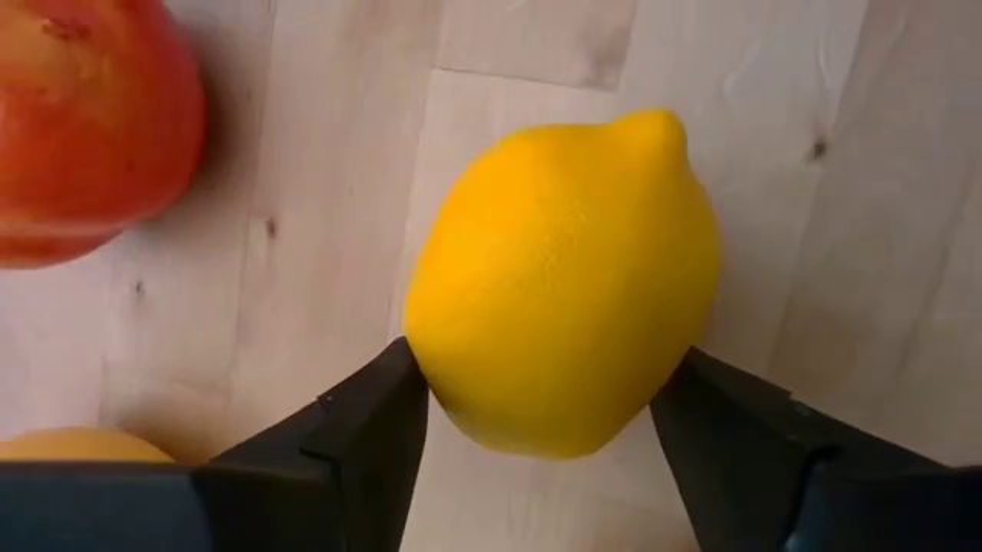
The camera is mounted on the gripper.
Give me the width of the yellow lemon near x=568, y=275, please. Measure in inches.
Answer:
2.1 inches, roughly.
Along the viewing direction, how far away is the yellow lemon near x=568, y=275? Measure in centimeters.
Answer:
Its depth is about 7.4 centimeters.
